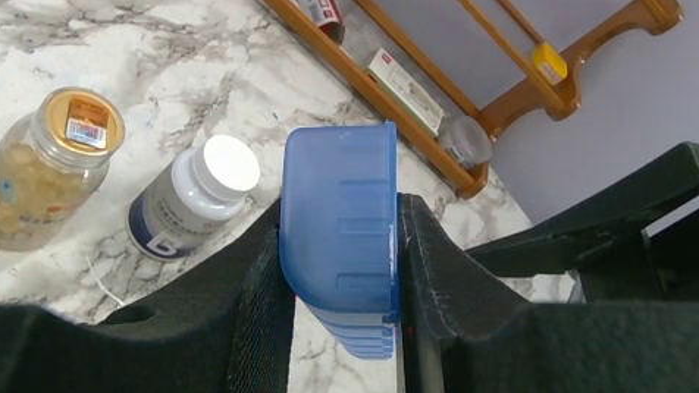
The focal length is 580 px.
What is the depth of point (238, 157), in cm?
34.4
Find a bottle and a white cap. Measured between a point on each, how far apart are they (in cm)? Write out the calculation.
Bottle: at (201, 189), depth ≈ 33.0 cm
White cap: at (225, 164), depth ≈ 33.2 cm
Offset in the image plane ≈ 1.9 cm
Depth offset = 33.2 − 33.0 = 0.2 cm
Distance = √(offset in the image plane² + depth offset²) = √(1.9² + 0.2²) = 1.9 cm
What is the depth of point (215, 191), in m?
0.33
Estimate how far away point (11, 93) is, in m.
0.36
